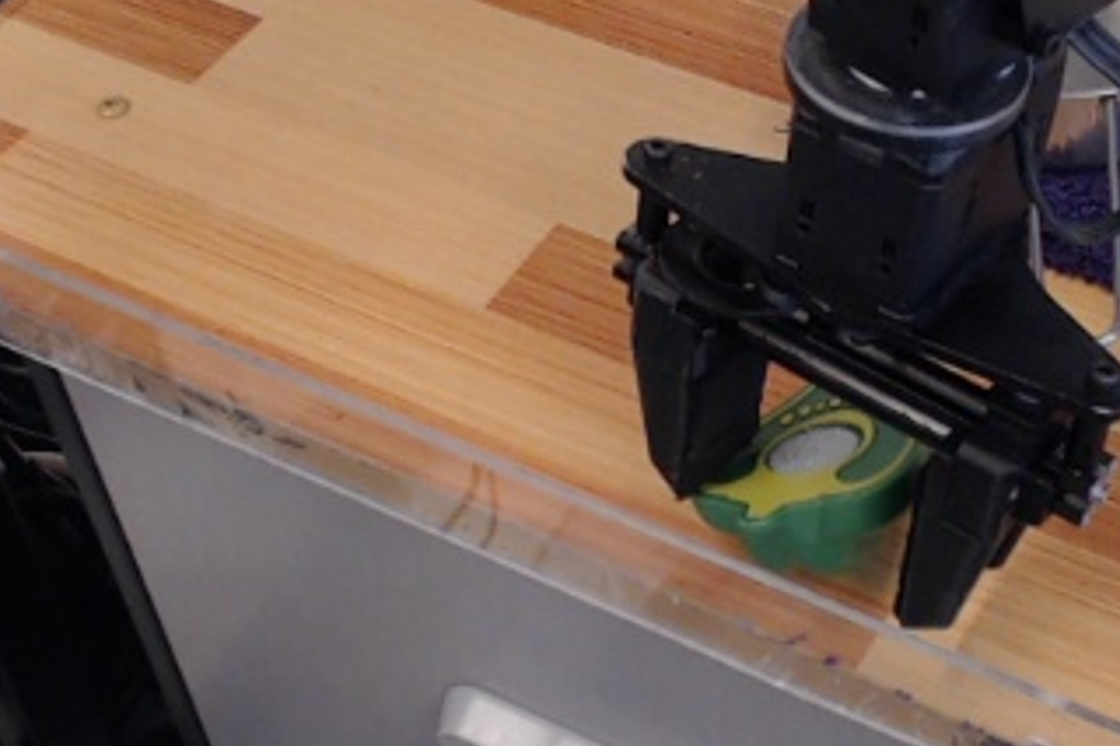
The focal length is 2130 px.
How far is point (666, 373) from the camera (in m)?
0.394
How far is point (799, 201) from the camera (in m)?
0.356
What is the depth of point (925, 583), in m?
0.383
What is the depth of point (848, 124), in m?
0.329
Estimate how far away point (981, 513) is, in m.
0.364
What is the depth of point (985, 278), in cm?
37.1
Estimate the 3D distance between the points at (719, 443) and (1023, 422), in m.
0.081
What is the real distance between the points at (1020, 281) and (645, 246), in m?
0.072
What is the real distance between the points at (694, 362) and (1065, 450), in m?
0.072
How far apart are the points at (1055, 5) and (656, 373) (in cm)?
11.4
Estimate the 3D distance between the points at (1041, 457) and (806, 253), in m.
0.053
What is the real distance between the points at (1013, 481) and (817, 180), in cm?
6.1
